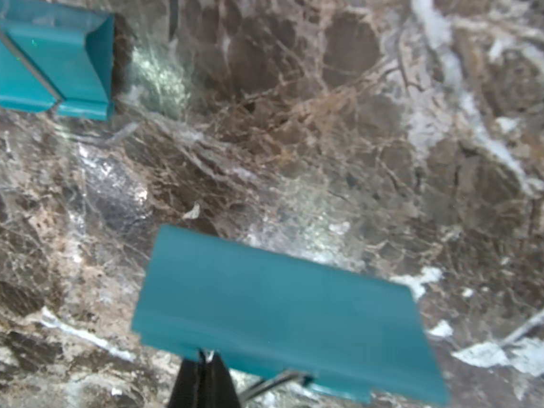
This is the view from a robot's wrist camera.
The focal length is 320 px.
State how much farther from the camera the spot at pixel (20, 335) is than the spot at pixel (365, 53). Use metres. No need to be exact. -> 0.02
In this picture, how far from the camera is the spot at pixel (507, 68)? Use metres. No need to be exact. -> 0.10
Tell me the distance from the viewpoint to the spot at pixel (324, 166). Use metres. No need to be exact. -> 0.10
